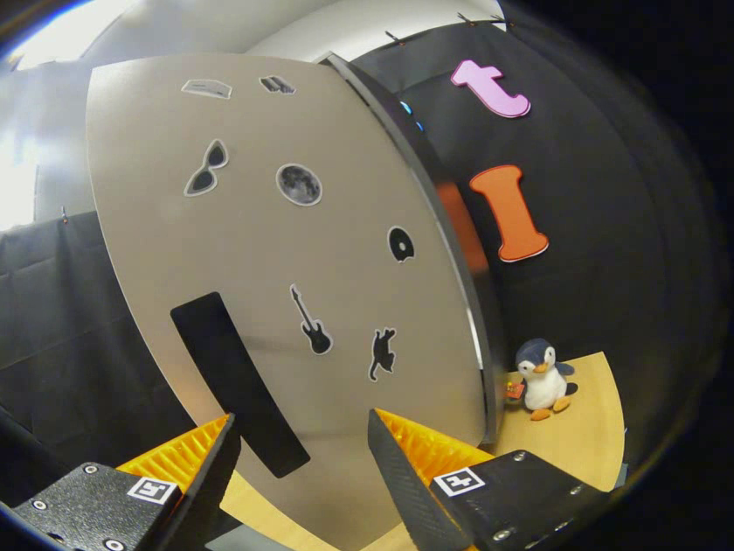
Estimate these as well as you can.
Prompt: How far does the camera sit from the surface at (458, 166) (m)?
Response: 0.725 m

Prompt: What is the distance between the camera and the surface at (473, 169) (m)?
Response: 0.707 m

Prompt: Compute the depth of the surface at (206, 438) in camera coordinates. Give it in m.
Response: 0.094 m

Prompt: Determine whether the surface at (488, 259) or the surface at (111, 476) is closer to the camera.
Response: the surface at (111, 476)

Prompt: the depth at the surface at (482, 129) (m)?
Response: 0.648 m

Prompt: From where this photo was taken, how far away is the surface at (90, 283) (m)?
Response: 0.592 m

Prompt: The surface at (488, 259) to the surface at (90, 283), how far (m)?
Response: 1.228 m

